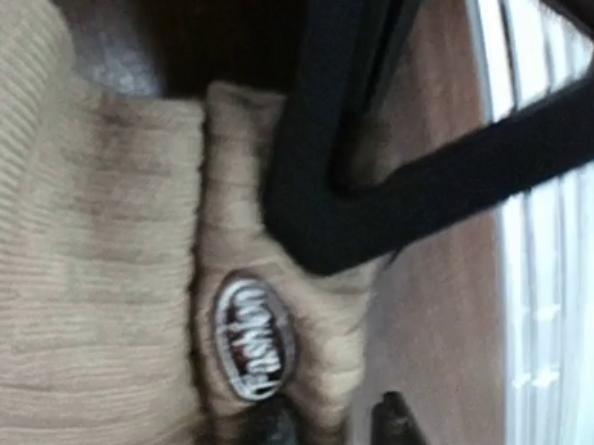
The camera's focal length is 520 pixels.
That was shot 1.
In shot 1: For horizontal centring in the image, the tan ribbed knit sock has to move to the right.
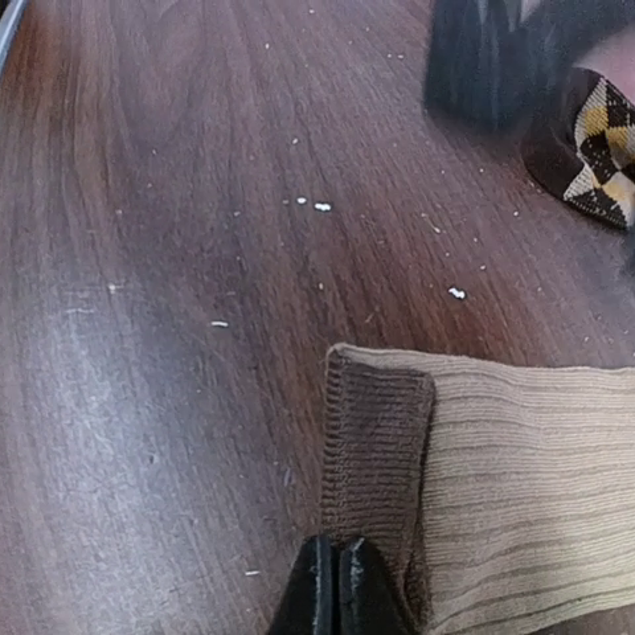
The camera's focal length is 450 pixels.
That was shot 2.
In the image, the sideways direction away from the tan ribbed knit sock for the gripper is left.
